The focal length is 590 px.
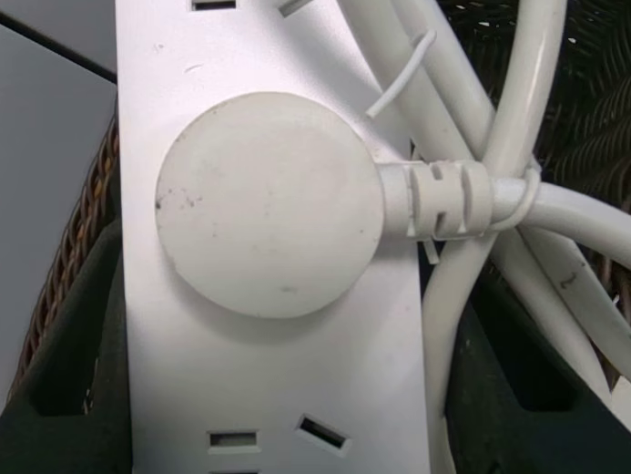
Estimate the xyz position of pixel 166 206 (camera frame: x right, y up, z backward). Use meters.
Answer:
(-0.022, 0.005, -0.085)

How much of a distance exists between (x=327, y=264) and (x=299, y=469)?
39 millimetres

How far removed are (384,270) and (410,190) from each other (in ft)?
0.053

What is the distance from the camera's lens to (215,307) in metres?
0.100

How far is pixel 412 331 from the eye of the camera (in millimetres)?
103

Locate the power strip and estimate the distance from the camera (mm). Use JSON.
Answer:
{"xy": [270, 379], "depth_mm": 100}

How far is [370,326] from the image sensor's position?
10.2 cm

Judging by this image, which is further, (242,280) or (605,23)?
(605,23)

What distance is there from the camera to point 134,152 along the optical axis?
102mm

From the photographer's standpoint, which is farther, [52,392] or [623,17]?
[623,17]

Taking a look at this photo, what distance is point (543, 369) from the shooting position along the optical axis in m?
0.100

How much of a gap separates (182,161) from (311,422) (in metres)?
0.050

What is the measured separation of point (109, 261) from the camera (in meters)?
0.110

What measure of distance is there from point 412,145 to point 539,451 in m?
0.052

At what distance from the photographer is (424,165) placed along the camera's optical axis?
94 mm

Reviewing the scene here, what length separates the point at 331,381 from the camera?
0.101 meters

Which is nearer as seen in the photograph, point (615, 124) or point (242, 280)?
point (242, 280)

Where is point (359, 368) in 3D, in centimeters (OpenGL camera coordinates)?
(0.7, -2.3, -10.2)
